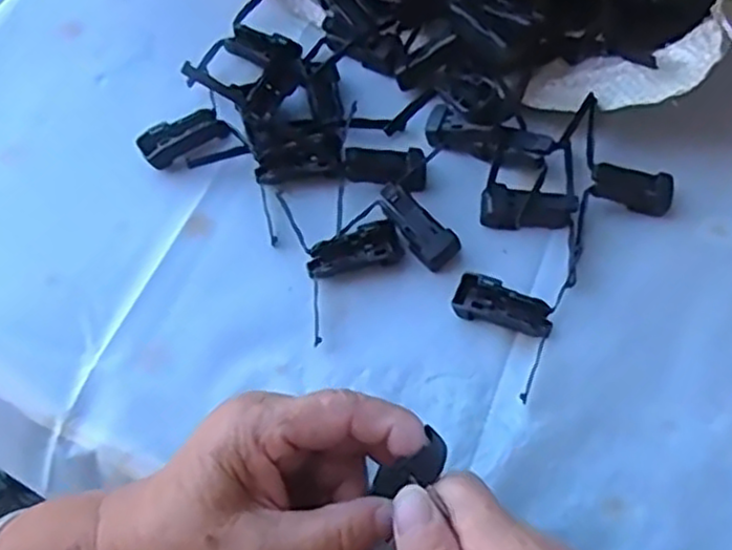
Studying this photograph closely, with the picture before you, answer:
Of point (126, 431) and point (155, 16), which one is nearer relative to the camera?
point (126, 431)

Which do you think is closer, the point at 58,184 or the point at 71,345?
the point at 71,345

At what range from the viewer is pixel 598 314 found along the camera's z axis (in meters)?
0.37

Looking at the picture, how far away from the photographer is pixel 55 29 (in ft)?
1.50

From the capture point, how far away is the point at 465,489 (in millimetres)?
269

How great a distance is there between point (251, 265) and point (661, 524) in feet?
0.74

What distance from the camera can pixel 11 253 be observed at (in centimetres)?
38.4

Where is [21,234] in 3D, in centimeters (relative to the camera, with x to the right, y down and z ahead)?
(-17.9, -2.1, 39.0)

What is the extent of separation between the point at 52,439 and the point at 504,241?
24.0 cm

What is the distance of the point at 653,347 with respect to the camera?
35.9cm

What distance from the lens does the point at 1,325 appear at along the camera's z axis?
0.37 meters

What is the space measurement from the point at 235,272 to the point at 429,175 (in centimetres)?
11.6

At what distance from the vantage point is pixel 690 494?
329 mm

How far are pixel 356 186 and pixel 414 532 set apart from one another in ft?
0.63

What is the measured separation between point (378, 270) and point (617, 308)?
119 millimetres

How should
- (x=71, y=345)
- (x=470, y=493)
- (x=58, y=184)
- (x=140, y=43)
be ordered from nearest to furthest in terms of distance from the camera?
(x=470, y=493) < (x=71, y=345) < (x=58, y=184) < (x=140, y=43)

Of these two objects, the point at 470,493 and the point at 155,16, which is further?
the point at 155,16

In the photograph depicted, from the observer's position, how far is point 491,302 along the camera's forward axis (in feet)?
1.21

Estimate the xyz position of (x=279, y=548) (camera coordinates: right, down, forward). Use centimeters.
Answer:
(-3.0, 9.5, 26.1)

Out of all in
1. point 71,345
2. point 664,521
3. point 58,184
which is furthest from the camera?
point 58,184

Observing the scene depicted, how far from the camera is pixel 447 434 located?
13.44 inches

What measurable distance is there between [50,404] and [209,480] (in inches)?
4.90

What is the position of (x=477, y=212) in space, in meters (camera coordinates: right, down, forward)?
(0.059, -0.033, 0.396)
